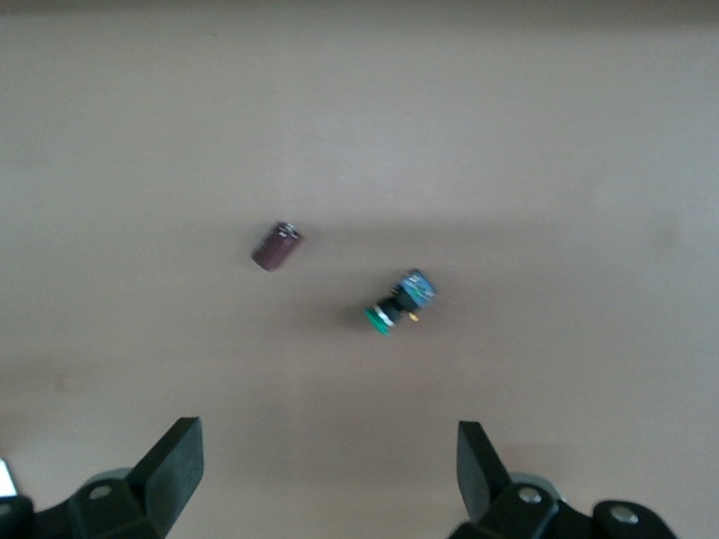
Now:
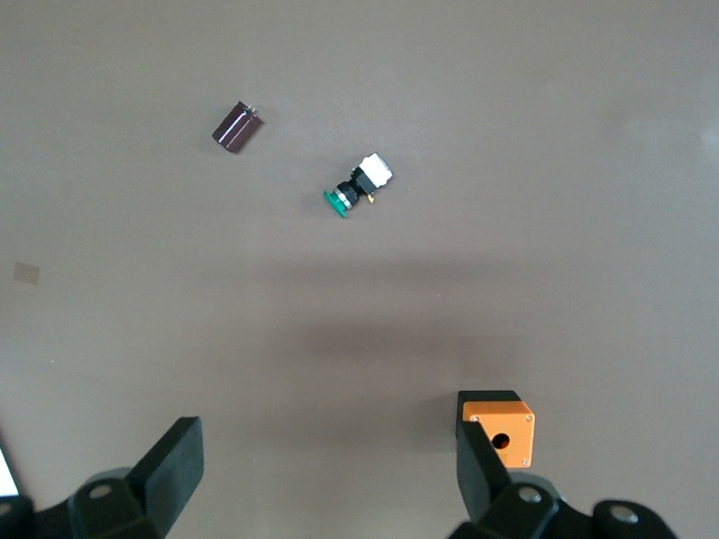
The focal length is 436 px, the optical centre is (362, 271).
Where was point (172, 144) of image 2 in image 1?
[209, 259]
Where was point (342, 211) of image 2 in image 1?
[383, 330]
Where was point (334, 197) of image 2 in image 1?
[374, 315]
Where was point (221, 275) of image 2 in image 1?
[258, 387]
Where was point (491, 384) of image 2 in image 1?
hidden
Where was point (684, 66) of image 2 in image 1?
out of view
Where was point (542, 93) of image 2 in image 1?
[590, 207]
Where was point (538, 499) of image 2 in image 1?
on the gripper
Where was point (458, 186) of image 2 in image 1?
[502, 301]
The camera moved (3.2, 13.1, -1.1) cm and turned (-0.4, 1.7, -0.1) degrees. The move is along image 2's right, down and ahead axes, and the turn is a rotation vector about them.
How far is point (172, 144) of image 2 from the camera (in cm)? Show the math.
Same point in image 1: (209, 259)
Lens distortion: small
Without the rotation = (209, 259) rotated by (0.4, -1.7, 0.1) degrees = (194, 256)
Parallax in y = 256 - 144 = 112 px
Pixels from centre = 256 - 271 = -15 px
Depth = (focal length × move down - pixels from centre × move ahead) / parallax = (436 × 13.1 - (-15) × (-1.1)) / 112 = (5711.6 - 16.5) / 112 = 5695.1 / 112 = 50.8 cm
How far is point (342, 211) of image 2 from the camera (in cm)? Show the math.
Same point in image 1: (383, 330)
Lens distortion: small
Without the rotation = (383, 330) rotated by (0.4, -1.7, 0.1) degrees = (370, 327)
Parallax in y = 327 - 211 = 116 px
Pixels from centre = 327 - 271 = 56 px
Depth = (focal length × move down - pixels from centre × move ahead) / parallax = (436 × 13.1 - 56 × (-1.1)) / 116 = (5711.6 - (-61.6)) / 116 = 5773.2 / 116 = 49.8 cm
